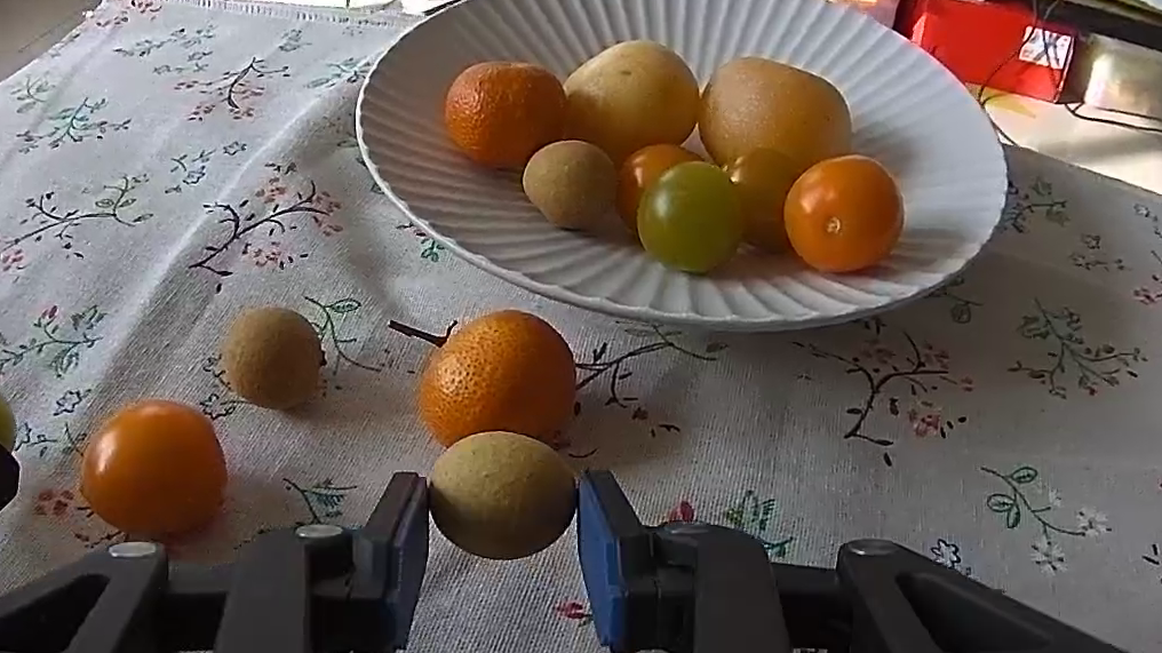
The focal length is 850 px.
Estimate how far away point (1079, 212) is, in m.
0.278
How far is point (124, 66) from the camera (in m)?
0.369
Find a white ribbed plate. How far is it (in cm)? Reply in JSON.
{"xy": [917, 119], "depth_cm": 26.5}
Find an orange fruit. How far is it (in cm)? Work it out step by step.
Position in the image: (504, 373)
Opposite edges: (420, 383), (574, 370)
Apparent size = √((574 − 420)² + (383 − 370)²) = 155 px
True size ≈ 3.5 cm
Depth = focal length × true size ÷ apparent size = 850 × 3.5 ÷ 155 = 19.2 cm
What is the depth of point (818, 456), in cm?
19.6
